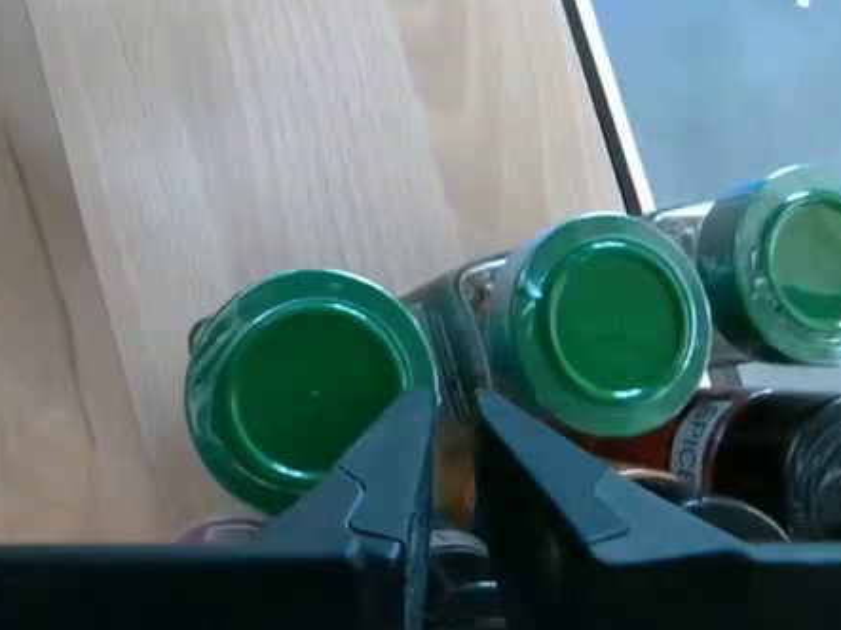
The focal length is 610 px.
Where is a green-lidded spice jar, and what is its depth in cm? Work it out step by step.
Position in the image: (786, 243)
Edge pixels: (754, 182), (815, 362)
Apparent size = √((815 − 754)² + (362 − 182)²) = 190 px
Physical size ≈ 4.0 cm
Depth = focal length × physical size ÷ apparent size = 610 × 4.0 ÷ 190 = 12.8 cm
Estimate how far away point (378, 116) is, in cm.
22.5
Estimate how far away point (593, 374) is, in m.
0.118
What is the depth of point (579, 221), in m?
0.120
